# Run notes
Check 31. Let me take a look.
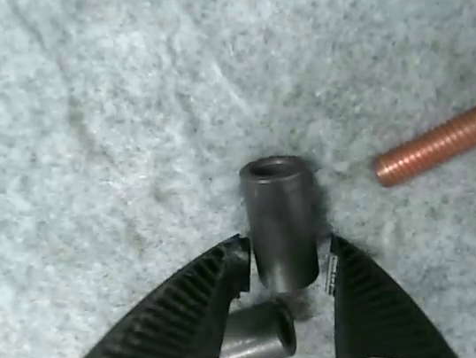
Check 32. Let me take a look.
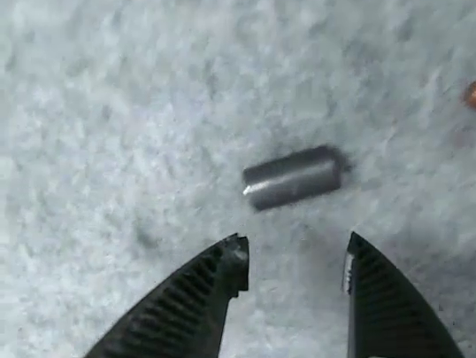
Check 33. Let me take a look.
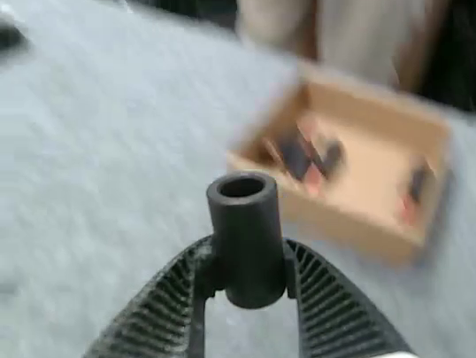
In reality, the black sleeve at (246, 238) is 2.1 cm wide.
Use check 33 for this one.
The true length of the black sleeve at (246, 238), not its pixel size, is 4.3 cm.
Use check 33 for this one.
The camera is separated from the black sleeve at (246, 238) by 11.6 cm.
